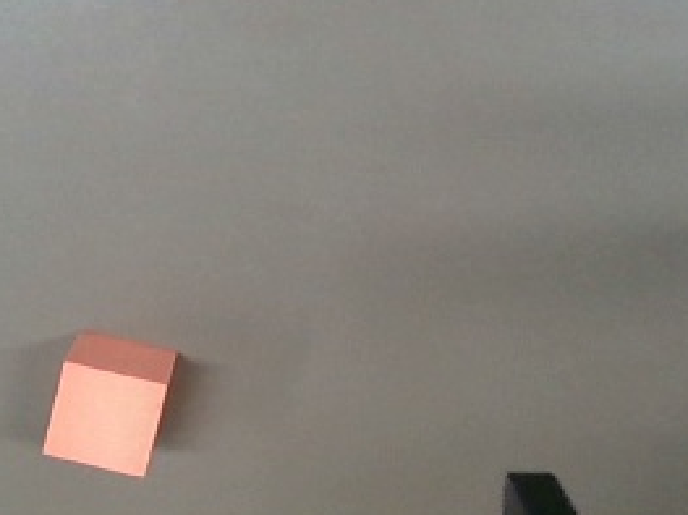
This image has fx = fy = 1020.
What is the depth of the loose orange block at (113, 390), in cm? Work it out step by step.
Real size ≈ 7.8 cm
Endpoints: (95, 465), (126, 338)
Size in the image = √((126 − 95)² + (465 − 338)²) = 131 px
Distance from the camera = focal length × real size / size in the image = 1020 × 7.8 / 131 = 60.7 cm
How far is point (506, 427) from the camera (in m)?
0.657
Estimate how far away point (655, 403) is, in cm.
65.5
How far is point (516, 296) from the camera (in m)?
0.645
